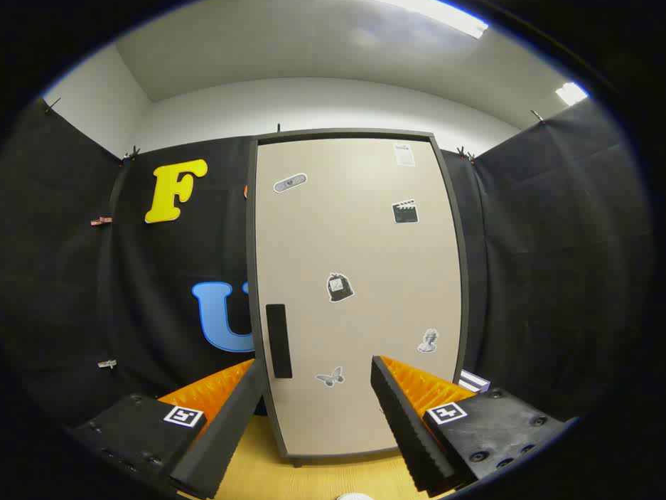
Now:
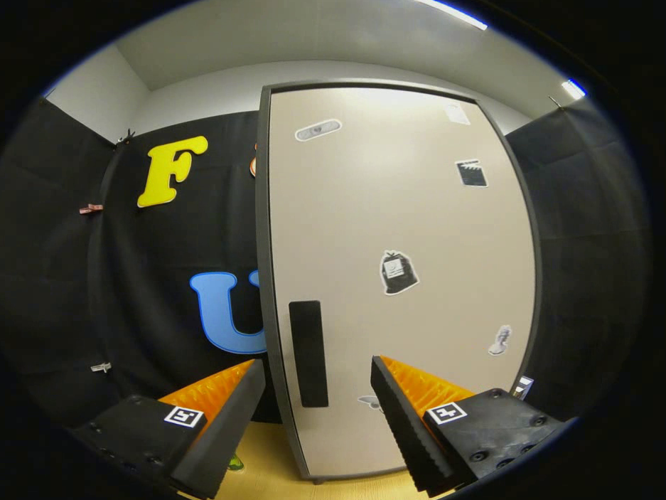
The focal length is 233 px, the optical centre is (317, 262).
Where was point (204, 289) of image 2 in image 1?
[204, 296]
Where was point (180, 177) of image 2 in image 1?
[183, 197]
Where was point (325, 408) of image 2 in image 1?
[290, 382]
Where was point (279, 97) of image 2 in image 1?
[264, 148]
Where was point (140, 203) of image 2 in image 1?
[147, 219]
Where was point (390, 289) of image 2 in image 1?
[333, 298]
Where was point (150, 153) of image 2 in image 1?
[155, 172]
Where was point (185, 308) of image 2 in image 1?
[187, 312]
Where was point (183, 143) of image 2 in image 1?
[185, 165]
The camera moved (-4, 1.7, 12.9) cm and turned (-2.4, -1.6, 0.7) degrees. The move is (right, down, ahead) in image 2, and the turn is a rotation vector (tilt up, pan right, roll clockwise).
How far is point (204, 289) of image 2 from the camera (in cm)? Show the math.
Match in image 1: (204, 296)
Lens distortion: too large to triangulate
Depth by eye ≈ 62.6 cm
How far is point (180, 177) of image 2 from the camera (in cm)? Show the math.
Match in image 1: (183, 197)
Lens distortion: too large to triangulate
Depth by eye ≈ 64.6 cm
